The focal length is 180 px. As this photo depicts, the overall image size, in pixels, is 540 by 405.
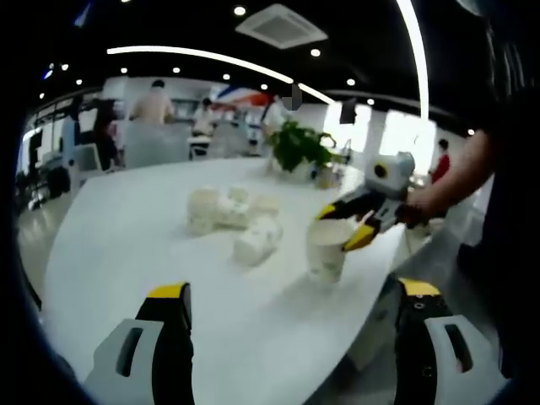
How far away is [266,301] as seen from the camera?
246mm

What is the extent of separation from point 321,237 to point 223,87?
5687mm

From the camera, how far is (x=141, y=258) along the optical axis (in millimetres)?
248

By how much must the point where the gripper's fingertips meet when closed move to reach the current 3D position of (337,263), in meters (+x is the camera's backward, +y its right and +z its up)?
(-0.106, 0.070, -0.026)

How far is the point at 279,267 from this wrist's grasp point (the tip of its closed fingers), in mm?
208

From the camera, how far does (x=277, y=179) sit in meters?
0.897

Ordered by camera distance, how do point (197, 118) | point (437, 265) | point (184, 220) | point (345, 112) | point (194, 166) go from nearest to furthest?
1. point (437, 265)
2. point (184, 220)
3. point (194, 166)
4. point (345, 112)
5. point (197, 118)

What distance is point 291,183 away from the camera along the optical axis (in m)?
0.873

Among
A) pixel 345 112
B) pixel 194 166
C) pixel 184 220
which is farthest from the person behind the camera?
pixel 345 112

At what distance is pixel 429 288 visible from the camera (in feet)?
0.244

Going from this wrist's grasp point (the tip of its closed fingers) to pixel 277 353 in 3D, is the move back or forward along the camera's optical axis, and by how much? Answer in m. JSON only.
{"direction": "forward", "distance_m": 0.043}

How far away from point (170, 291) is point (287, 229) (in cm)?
38.7

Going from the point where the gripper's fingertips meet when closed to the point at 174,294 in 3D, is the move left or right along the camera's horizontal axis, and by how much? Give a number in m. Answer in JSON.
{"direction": "left", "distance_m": 0.063}

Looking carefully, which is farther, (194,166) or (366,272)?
(194,166)

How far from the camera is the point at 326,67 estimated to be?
3147 millimetres

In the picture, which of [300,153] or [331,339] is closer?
[331,339]

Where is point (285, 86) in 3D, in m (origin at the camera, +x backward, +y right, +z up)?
(-5.136, -0.103, 4.114)

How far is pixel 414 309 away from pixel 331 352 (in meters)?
0.181

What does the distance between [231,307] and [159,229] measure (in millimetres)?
271

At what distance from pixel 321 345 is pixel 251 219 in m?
0.279

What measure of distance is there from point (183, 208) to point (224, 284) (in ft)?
1.007

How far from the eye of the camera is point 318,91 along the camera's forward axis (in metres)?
4.683

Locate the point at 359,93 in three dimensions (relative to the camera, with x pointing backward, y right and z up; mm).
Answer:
(-3913, 1944, 3111)

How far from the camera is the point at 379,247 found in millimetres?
439

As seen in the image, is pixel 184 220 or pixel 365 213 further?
pixel 184 220

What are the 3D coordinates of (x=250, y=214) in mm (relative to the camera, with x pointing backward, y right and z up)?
(-378, -82, -16)

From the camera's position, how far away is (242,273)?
0.955ft
